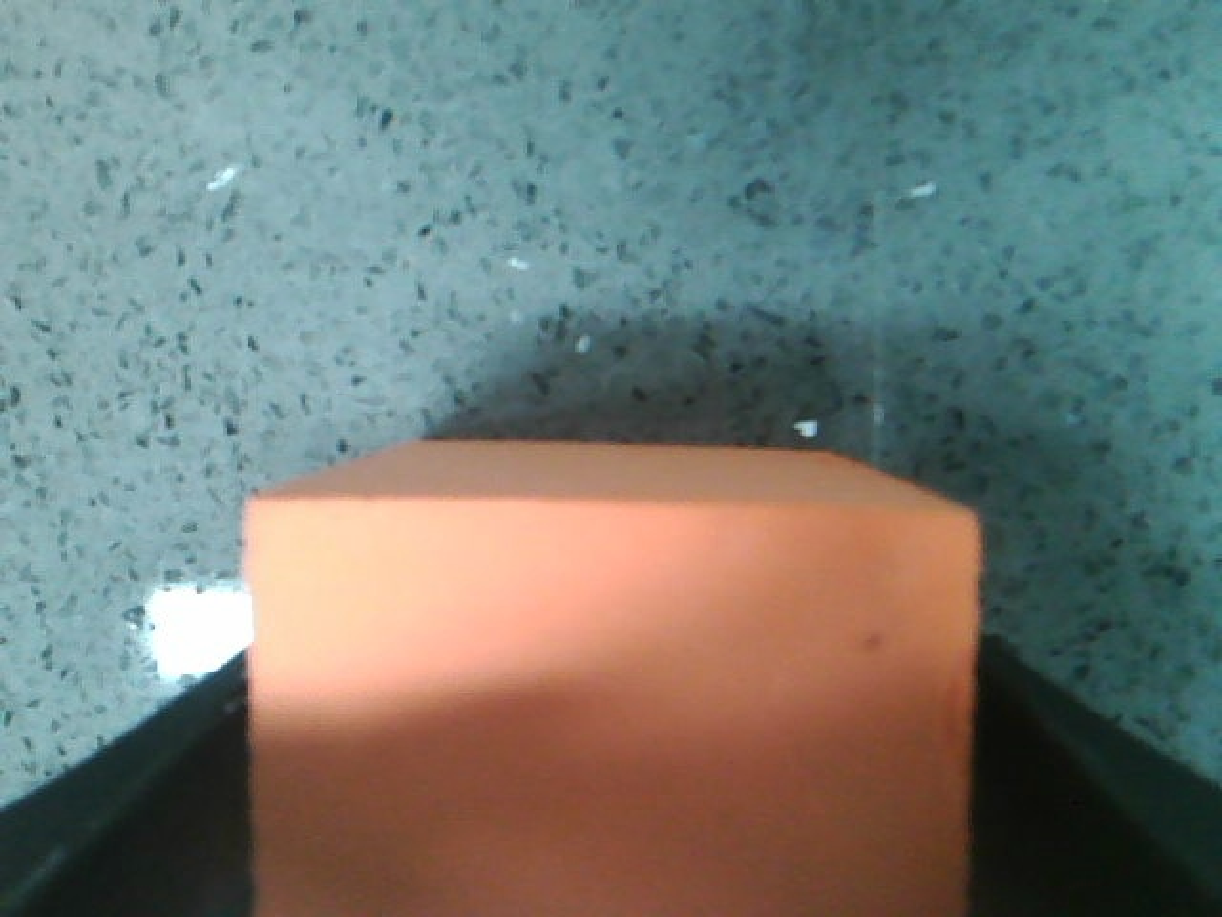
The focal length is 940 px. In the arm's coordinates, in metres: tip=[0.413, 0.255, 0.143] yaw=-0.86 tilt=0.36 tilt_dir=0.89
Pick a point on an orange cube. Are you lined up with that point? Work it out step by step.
Orange cube: pixel (611, 631)
Going straight down, the gripper lands at: (629, 694)
Offset right in the picture ≈ 0.001 m
Offset up in the picture ≈ 0.016 m
Picture right, in the arm's axes = (cos(yaw), sin(yaw)) = (cos(-0.86), sin(-0.86)) = (0.652, -0.758)
Picture up, in the arm's axes = (-sin(yaw), cos(yaw)) = (0.758, 0.652)
Move = offset right × picture right + offset up × picture up = 0.001 × (0.652, -0.758) + 0.016 × (0.758, 0.652) = (0.013, 0.010) m
New position = tip + move = (0.413, 0.255) + (0.013, 0.010) = (0.426, 0.265) m
Distance to move = √(0.013² + 0.010²) = 0.016 m
Lined up (within 0.02 m)? 0.016 < 0.02, so yes
